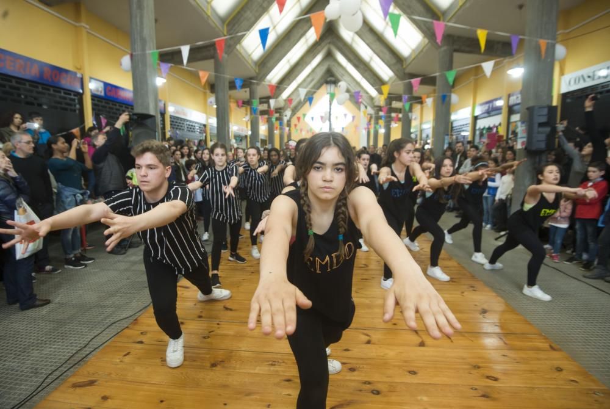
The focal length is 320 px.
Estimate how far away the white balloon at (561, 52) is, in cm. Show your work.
Edge pixels: (558, 43), (558, 61)
Actual size ≈ 33.6 cm
Apparent size = 61 - 43 = 18 px
Distance = focal length · actual size / apparent size = 320 · 33.6 / 18 = 597.3 cm
